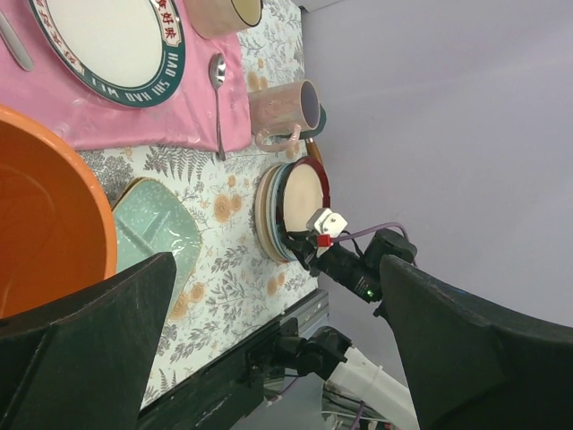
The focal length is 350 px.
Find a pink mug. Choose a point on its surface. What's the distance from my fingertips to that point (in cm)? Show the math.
Where the fingertips would meet: pixel (276, 260), depth ≈ 14.9 cm
Pink mug: pixel (283, 109), depth ≈ 59.9 cm
Forward = object depth − fingertip depth = 59.9 − 14.9 = 45.0 cm
Right of the fingertips ≈ 0.8 cm
Down from the fingertips ≈ -20.3 cm
Distance = √(forward² + right² + down²) = √(45.0² + 0.8² + (-20.3)²) = 49.4 cm
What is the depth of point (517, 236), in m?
0.73
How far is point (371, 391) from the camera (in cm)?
58.8
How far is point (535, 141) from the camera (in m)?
0.70
